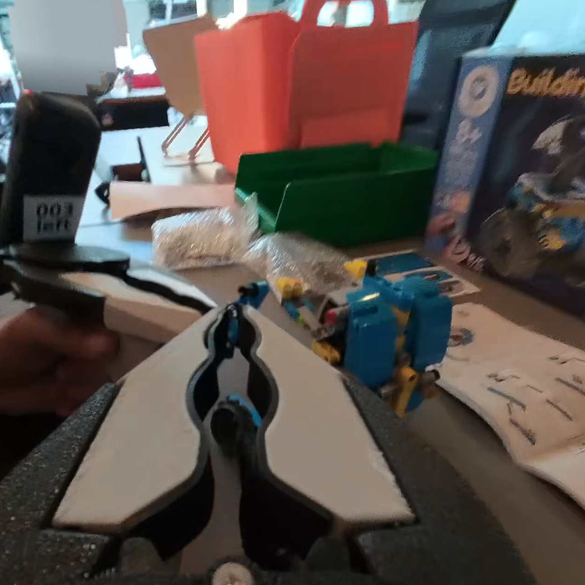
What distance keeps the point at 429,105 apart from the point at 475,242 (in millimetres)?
886

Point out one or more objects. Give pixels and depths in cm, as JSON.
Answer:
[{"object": "green bin", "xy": [332, 192], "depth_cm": 52.8}, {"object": "orange bag", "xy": [304, 96], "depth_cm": 67.0}, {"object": "kit box", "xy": [572, 173], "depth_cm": 41.3}]

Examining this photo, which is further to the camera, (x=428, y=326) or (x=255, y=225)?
(x=255, y=225)

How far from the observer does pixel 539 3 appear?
14.063ft

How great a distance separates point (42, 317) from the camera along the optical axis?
19.6 cm

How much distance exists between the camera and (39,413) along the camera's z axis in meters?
0.25

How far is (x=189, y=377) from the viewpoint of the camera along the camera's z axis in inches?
3.57

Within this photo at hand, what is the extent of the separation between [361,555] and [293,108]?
0.70 m

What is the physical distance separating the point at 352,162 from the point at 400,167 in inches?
3.29

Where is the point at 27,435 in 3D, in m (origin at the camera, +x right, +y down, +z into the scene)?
(-0.193, 0.103, 0.232)

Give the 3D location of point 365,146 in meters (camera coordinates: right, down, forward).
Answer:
(0.122, -0.254, 0.745)

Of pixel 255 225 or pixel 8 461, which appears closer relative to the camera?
pixel 8 461

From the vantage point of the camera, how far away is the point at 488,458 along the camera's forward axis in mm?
271

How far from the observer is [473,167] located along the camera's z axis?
1.639ft

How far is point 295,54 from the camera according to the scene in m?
0.63

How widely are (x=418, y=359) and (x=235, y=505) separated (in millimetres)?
147

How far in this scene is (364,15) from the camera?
14.954ft
